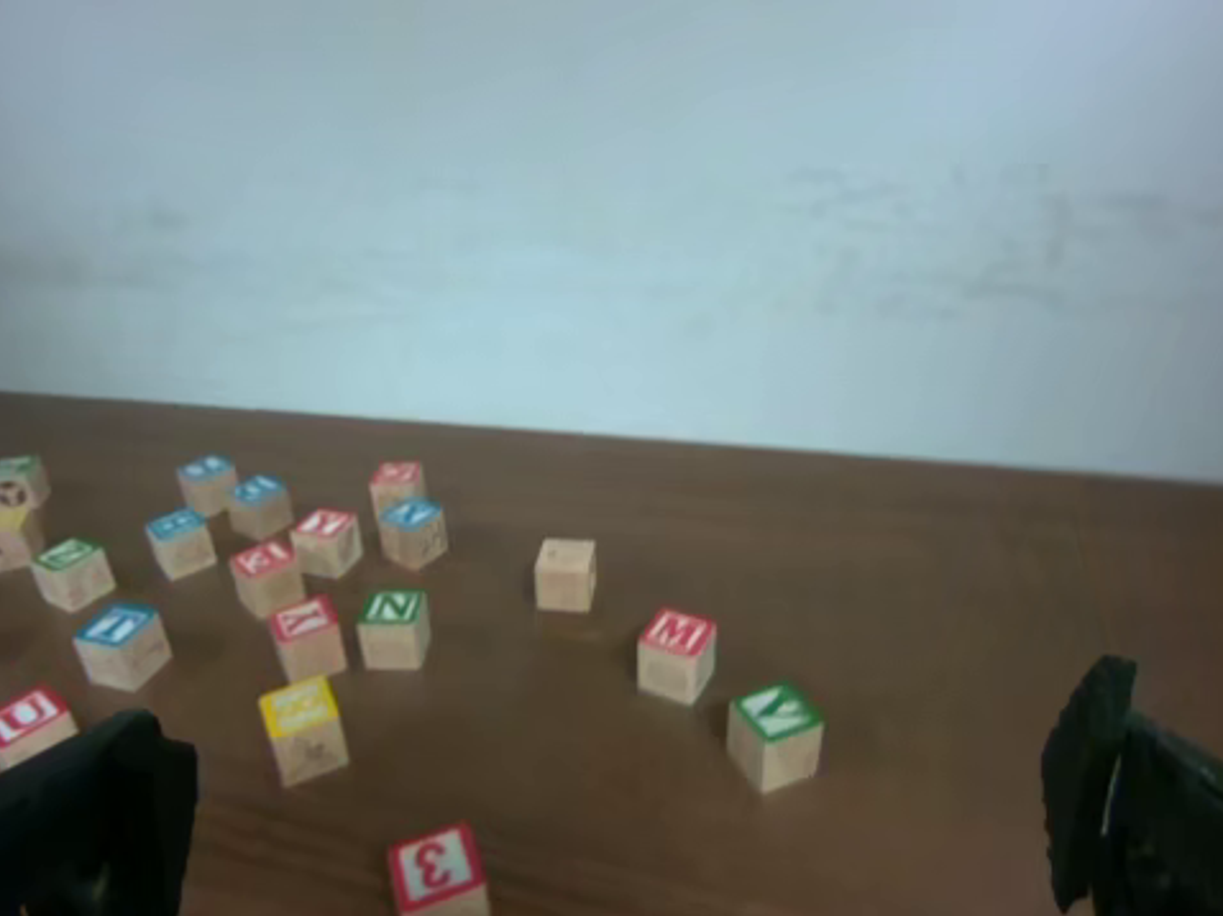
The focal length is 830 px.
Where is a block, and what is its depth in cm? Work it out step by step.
Location: (773, 725)
Endpoints: (731, 752), (822, 720)
Size in pixels = √((822 − 731)² + (752 − 720)²) = 96 px
True size ≈ 4.4 cm
Depth = focal length × true size ÷ size in pixels = 830 × 4.4 ÷ 96 = 38.0 cm
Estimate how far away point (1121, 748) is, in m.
0.08
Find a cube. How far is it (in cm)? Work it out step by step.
Location: (676, 640)
Endpoints: (665, 696), (686, 614)
Size in pixels = √((686 − 665)² + (696 − 614)²) = 85 px
True size ≈ 4.2 cm
Depth = focal length × true size ÷ size in pixels = 830 × 4.2 ÷ 85 = 41.0 cm
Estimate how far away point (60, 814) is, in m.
0.07
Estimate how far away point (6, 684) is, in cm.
44.2
